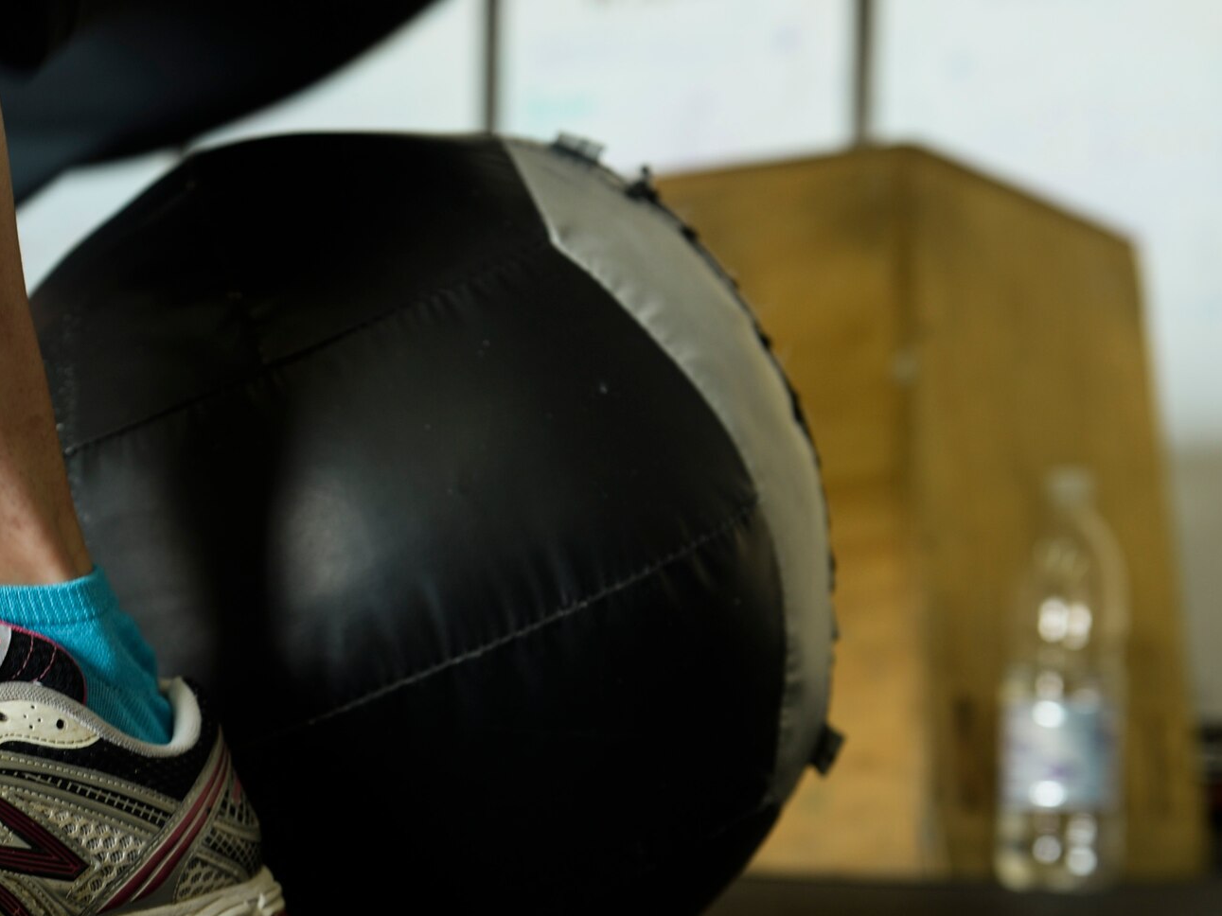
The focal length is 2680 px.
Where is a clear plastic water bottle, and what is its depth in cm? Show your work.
Position in the image: (1064, 702)
Endpoints: (1053, 891), (1079, 467)
Size in the image = √((1079 - 1053)² + (891 - 467)²) = 425 px
Real size ≈ 33.3 cm
Depth = focal length × real size / size in the image = 2680 × 33.3 / 425 = 210.0 cm
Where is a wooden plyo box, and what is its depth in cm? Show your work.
Position in the image: (956, 483)
Endpoints: (894, 148), (984, 874)
Size in the image = √((984 - 894)² + (874 - 148)²) = 732 px
Real size ≈ 55.0 cm
Depth = focal length × real size / size in the image = 2680 × 55.0 / 732 = 201.4 cm
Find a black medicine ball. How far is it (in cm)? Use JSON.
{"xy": [458, 536], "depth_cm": 95.7}
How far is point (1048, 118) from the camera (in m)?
2.638
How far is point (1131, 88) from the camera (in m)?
2.579
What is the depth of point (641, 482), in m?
0.976
